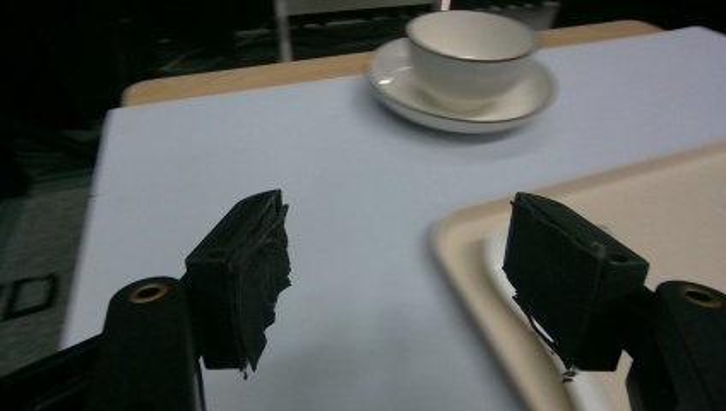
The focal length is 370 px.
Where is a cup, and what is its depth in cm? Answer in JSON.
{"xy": [473, 47], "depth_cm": 37.0}
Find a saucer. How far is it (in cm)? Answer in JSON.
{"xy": [521, 98], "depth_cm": 36.0}
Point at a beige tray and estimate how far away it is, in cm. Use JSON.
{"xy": [656, 201], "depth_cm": 28.0}
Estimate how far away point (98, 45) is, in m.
1.148
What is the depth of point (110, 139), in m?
0.322
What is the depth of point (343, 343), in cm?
20.0
